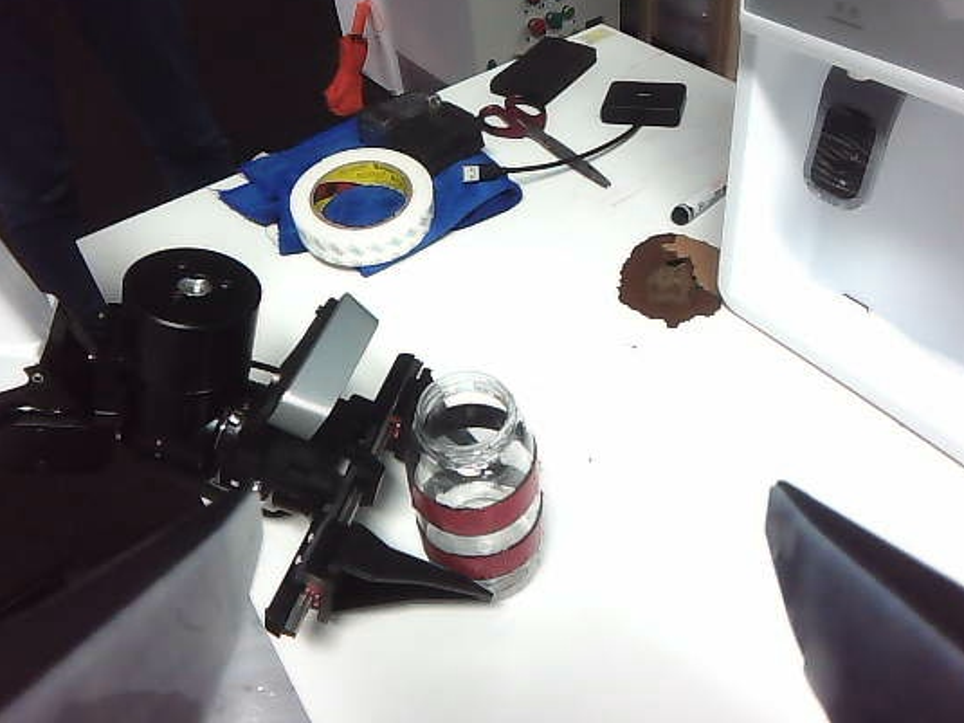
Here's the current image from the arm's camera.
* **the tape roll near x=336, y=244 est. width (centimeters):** 12
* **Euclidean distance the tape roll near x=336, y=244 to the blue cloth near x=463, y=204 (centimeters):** 11
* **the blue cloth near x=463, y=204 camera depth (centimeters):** 69
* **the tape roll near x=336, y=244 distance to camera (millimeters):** 648
